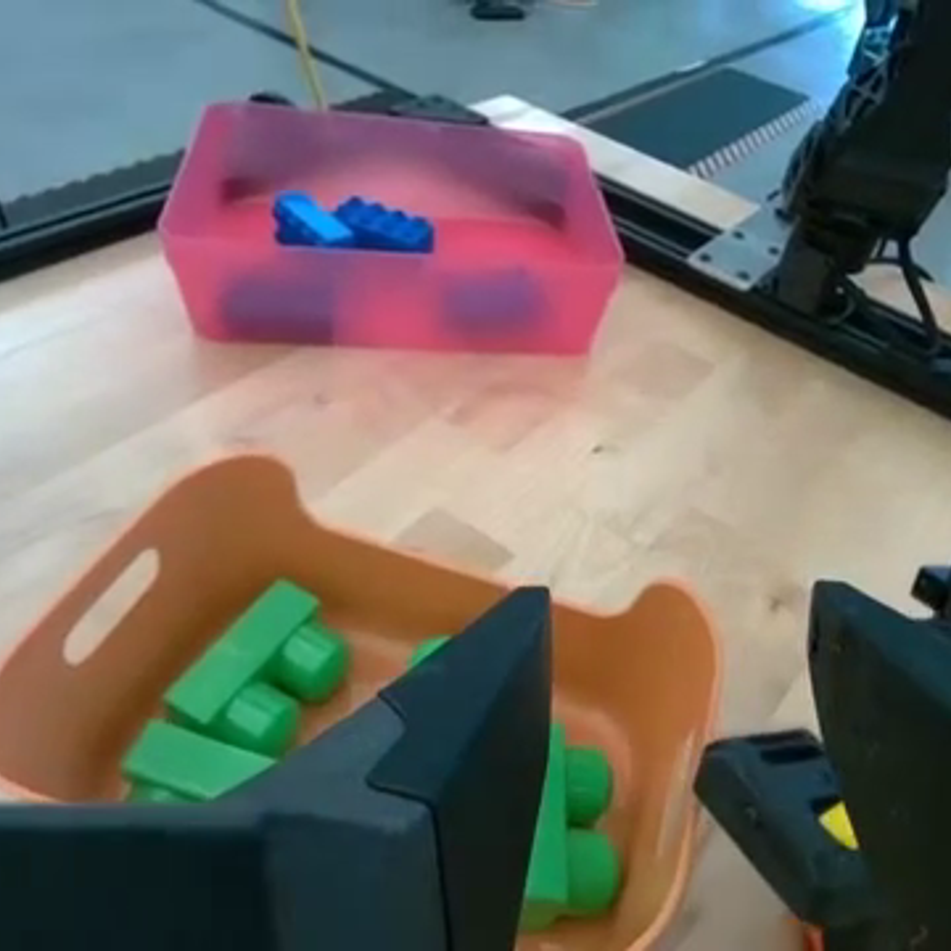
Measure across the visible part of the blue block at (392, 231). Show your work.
Physical span ≈ 6.4 cm
Opposite edges: (337, 216), (431, 243)
Span in pixels = √((431 - 337)² + (243 - 216)²) = 98 px
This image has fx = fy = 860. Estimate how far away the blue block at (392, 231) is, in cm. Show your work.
Distance from the camera = focal length × physical span / span in pixels = 860 × 6.4 / 98 = 56.2 cm
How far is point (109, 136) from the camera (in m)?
2.34
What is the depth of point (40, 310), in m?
0.48
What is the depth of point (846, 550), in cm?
45.4
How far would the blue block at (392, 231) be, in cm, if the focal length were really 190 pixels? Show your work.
Distance from the camera = focal length × physical span / span in pixels = 190 × 6.4 / 98 = 12.4 cm
